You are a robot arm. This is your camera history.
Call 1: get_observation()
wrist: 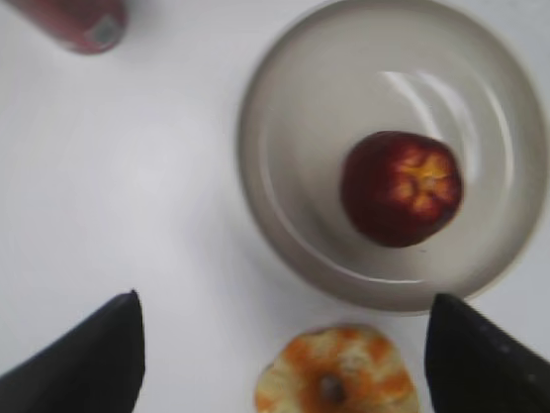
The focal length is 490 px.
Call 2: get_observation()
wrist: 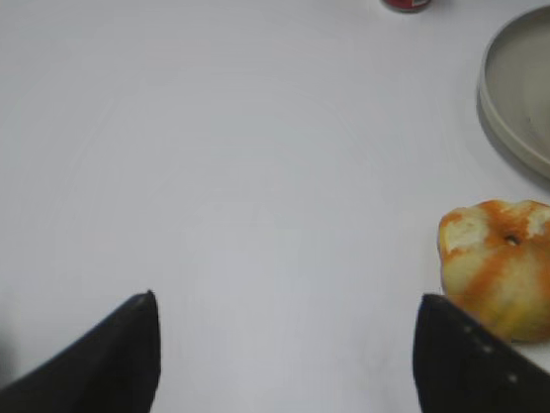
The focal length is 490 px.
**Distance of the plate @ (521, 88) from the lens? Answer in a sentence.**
The camera is 43.8 centimeters from the plate @ (521, 88).

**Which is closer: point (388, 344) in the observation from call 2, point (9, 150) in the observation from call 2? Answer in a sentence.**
Point (388, 344) in the observation from call 2 sits closer.

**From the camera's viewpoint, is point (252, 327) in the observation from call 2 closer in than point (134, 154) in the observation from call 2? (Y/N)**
Y

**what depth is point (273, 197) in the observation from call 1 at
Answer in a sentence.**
It's about 34.4 centimeters away.

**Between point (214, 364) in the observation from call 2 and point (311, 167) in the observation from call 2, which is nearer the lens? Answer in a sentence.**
Point (214, 364) in the observation from call 2 sits closer.

